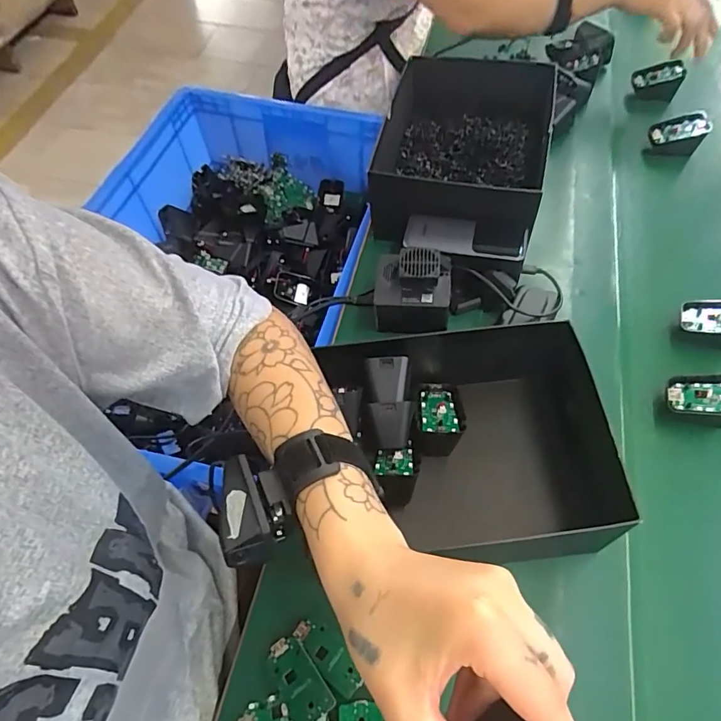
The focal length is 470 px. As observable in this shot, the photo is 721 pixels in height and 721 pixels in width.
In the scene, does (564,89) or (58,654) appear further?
(564,89)

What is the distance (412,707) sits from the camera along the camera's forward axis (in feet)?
0.58

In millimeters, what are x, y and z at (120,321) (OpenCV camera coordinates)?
(-123, -17, 259)

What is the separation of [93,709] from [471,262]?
18.49 inches

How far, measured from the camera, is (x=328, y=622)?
1.144ft

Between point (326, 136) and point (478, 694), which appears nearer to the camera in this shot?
point (478, 694)

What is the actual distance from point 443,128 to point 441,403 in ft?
1.46

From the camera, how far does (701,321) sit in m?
0.49

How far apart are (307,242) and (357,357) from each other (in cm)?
42.0

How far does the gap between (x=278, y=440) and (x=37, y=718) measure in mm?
168

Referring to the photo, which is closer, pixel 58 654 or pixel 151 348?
pixel 58 654

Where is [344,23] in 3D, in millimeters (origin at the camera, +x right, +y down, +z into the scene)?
(-18, -513, 821)

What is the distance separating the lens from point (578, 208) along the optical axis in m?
0.62

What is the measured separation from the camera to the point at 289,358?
32.3cm

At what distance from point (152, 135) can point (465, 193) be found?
60.1 cm

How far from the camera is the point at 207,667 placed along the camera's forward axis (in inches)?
14.31

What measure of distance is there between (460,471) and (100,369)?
1.061 feet

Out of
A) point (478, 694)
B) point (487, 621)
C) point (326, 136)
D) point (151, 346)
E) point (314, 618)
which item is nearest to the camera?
point (487, 621)

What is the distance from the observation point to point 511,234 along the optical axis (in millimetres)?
533

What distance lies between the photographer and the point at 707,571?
381 millimetres

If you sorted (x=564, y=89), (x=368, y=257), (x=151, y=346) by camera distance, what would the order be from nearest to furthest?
(x=151, y=346)
(x=368, y=257)
(x=564, y=89)

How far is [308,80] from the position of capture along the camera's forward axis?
35.36 inches

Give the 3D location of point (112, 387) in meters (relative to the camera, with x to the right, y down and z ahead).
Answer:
(-0.139, 0.019, 0.279)
